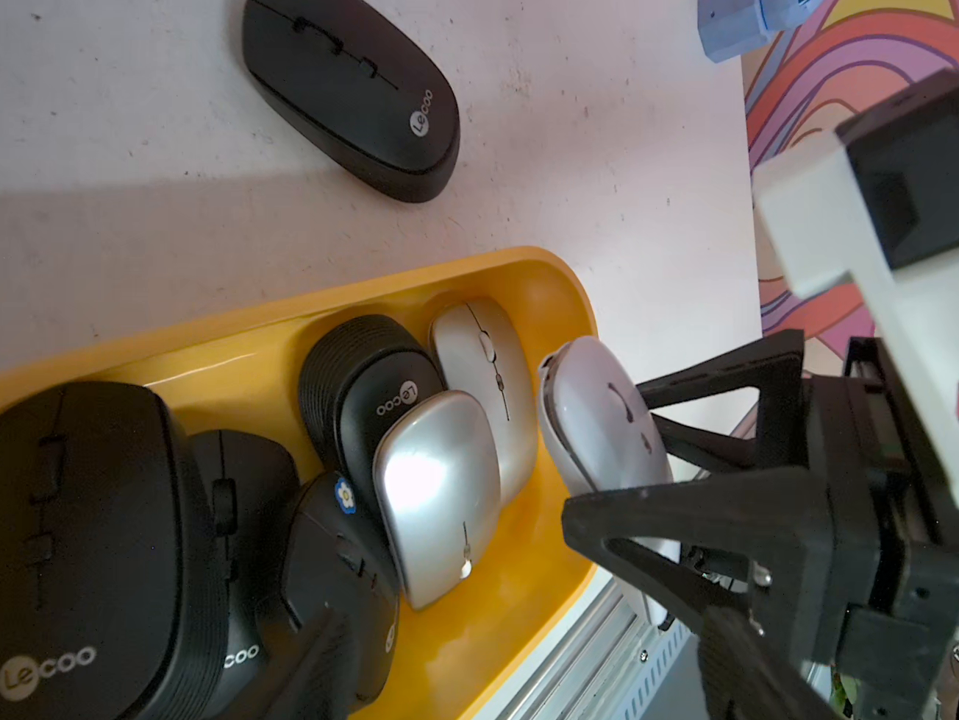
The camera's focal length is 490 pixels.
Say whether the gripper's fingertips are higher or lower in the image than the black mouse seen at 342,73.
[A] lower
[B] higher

A

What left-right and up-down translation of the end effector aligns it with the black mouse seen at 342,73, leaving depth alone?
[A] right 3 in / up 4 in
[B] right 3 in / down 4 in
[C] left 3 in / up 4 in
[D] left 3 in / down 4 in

C

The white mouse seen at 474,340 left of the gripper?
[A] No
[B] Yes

B

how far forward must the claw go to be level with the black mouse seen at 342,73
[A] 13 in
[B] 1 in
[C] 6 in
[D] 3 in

C

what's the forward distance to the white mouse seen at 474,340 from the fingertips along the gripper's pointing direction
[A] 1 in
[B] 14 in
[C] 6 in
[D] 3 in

C

